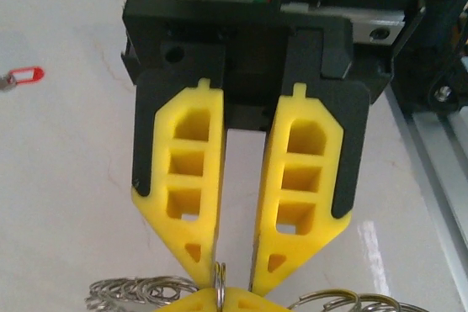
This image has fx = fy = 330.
Which direction of camera yaw, right or left, would take the red tag @ column 25, row 75 farther from the middle of the image?
right
Suppose I mirror this picture across its horizontal axis. Would the small silver key @ column 7, row 82 then appear on the right or left?
left
After mirroring the image top-to-bottom, is the small silver key @ column 7, row 82 on the left or right side?
left
